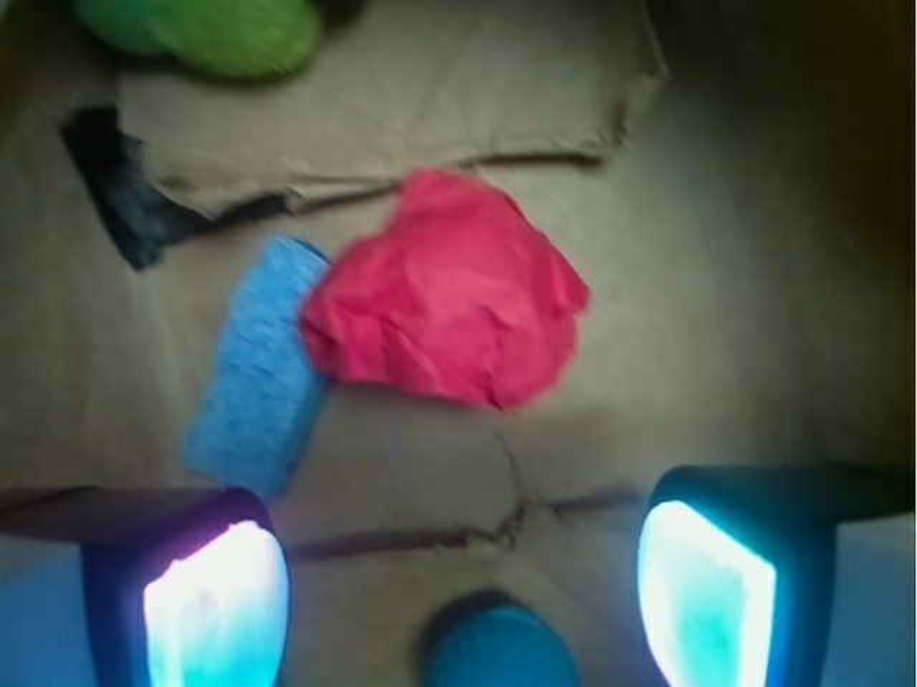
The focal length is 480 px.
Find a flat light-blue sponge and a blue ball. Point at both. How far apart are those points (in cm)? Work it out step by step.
Flat light-blue sponge: at (258, 372), depth ≈ 12.1 cm
Blue ball: at (495, 644), depth ≈ 11.3 cm
Offset in the image plane ≈ 9.0 cm
Depth offset = 12.1 − 11.3 = 0.8 cm
Total distance = √(offset in the image plane² + depth offset²) = √(9.0² + 0.8²) = 9.0 cm
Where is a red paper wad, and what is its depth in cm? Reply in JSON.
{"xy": [444, 294], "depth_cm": 9.1}
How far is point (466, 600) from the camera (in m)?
0.137
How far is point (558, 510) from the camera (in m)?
0.136
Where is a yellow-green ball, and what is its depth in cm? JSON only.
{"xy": [208, 29], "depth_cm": 10.6}
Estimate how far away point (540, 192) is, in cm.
13.5
